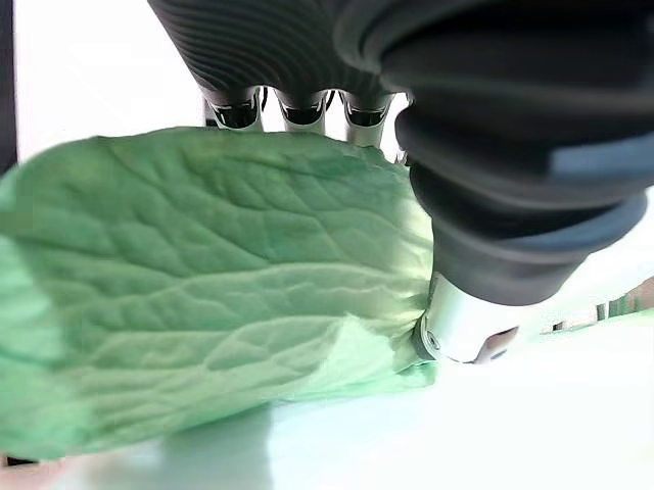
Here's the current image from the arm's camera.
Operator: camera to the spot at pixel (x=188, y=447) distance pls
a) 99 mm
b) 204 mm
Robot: a
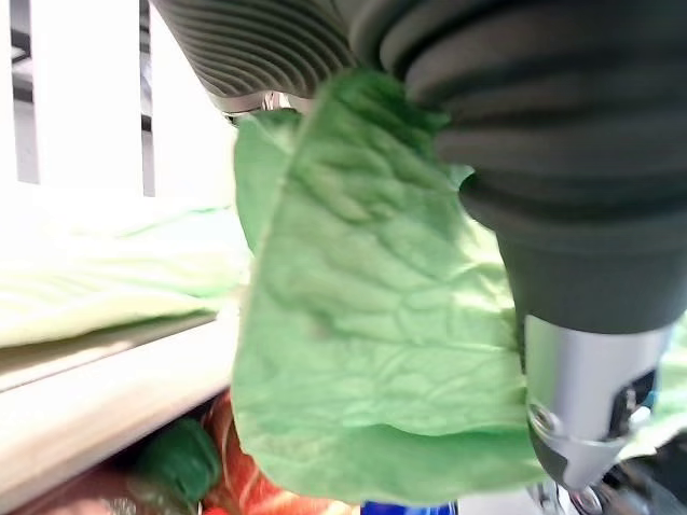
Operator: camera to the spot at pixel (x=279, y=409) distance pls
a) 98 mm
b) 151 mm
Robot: a
